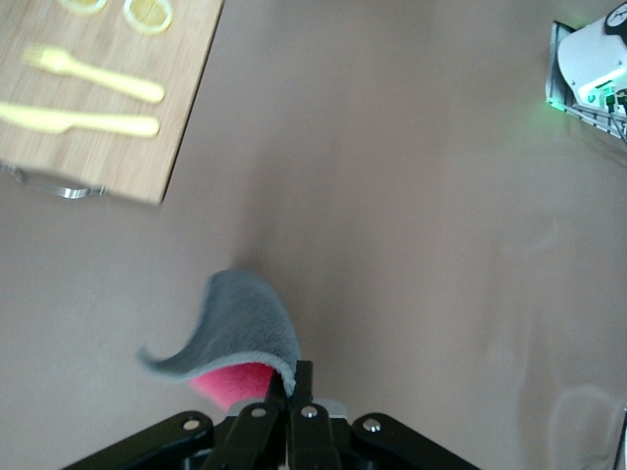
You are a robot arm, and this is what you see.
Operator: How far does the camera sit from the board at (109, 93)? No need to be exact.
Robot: Approx. 48 cm.
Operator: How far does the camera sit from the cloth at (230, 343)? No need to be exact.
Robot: Approx. 17 cm.
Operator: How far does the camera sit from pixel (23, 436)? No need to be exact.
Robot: Approx. 41 cm.
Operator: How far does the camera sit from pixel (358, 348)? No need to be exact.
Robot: Approx. 54 cm.
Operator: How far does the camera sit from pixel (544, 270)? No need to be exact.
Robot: Approx. 66 cm.
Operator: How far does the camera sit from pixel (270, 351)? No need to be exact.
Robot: Approx. 15 cm.
